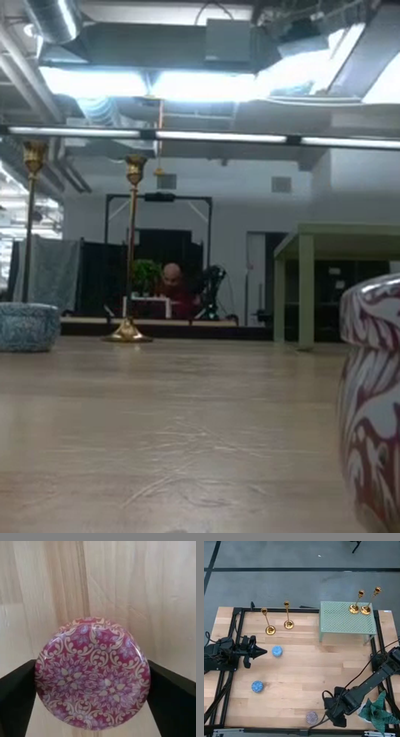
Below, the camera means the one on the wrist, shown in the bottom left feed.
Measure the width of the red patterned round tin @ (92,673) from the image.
5.8 centimeters or so.
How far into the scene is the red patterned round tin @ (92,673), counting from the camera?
The camera is 8.8 centimeters from the red patterned round tin @ (92,673).
